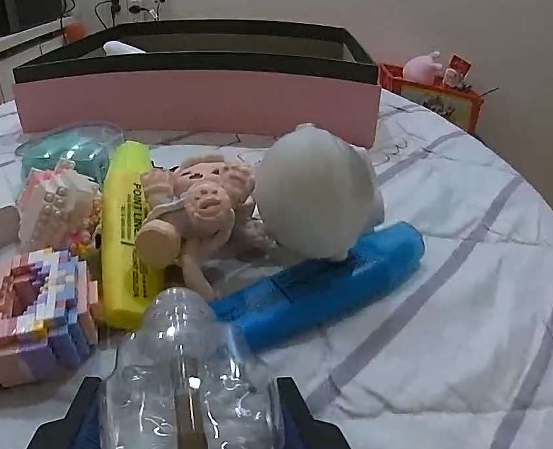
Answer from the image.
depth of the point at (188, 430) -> around 9.0 centimeters
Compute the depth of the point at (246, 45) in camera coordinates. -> around 45.0 centimeters
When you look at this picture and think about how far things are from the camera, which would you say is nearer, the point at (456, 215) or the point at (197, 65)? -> the point at (456, 215)
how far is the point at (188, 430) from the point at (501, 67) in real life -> around 162.7 centimeters
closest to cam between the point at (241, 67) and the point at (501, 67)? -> the point at (241, 67)
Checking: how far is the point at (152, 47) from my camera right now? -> around 45.1 centimeters
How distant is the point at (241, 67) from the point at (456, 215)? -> around 16.1 centimeters
